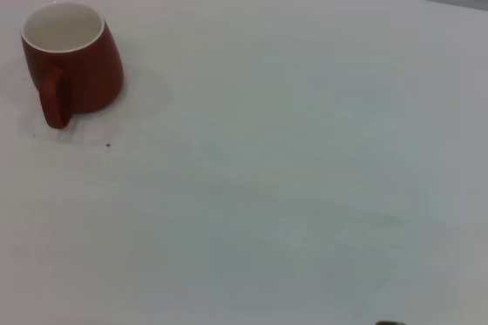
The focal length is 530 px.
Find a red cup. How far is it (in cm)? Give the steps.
Position in the image: (72, 59)
Opposite edges: (31, 75), (116, 46)
Apparent span = √((116 − 31)² + (75 − 46)²) = 90 px
Real span ≈ 8.9 cm
Distance = focal length × real span ÷ apparent span = 530 × 8.9 ÷ 90 = 52.4 cm
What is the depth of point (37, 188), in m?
0.526
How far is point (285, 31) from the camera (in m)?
0.659
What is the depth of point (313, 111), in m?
0.594
